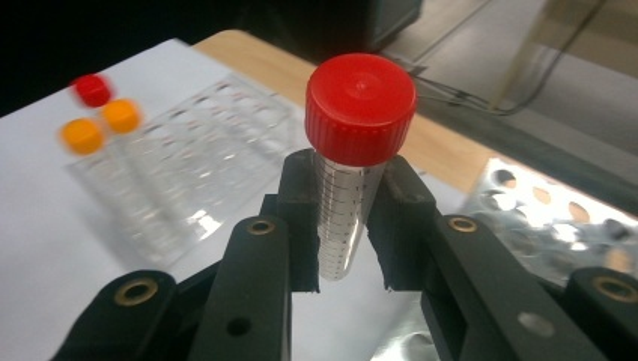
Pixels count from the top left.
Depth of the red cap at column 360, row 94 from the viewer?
Relative to the camera, the red cap at column 360, row 94 sits at a depth of 2.3 inches.
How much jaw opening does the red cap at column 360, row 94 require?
In reality, the red cap at column 360, row 94 is 0.8 inches wide.
